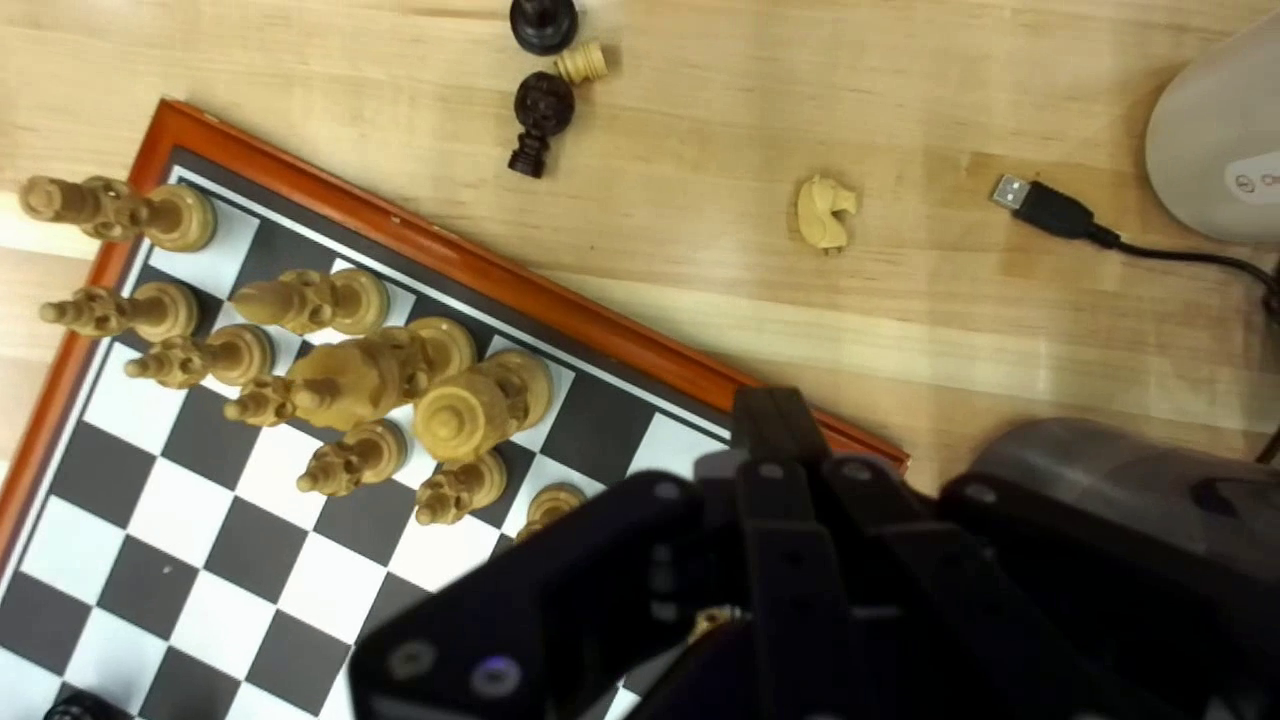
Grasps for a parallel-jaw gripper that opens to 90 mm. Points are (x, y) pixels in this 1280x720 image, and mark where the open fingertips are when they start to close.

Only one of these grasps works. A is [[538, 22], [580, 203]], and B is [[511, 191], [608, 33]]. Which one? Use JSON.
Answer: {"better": "B", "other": "blocked"}

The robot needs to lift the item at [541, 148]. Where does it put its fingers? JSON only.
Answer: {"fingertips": [[507, 80], [594, 135]]}

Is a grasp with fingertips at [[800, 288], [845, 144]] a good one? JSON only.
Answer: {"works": true}

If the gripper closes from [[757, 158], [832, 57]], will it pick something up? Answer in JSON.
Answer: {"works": false, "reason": "misses"}

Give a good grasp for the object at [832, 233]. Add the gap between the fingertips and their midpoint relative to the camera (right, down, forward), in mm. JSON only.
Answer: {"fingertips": [[788, 168], [858, 268]], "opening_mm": 55, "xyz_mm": [82, -64, 332]}

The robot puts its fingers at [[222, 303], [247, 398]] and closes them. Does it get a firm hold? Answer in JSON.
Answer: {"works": false, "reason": "misses"}

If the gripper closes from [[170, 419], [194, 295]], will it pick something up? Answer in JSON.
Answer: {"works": true}

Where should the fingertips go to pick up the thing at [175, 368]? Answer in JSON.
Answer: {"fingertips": [[139, 407], [249, 315]]}

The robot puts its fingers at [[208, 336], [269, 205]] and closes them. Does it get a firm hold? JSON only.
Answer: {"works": false, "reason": "misses"}

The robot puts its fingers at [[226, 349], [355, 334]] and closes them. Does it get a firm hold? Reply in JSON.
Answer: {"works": false, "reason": "blocked"}

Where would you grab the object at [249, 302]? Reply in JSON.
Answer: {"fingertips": [[276, 267], [313, 342]]}

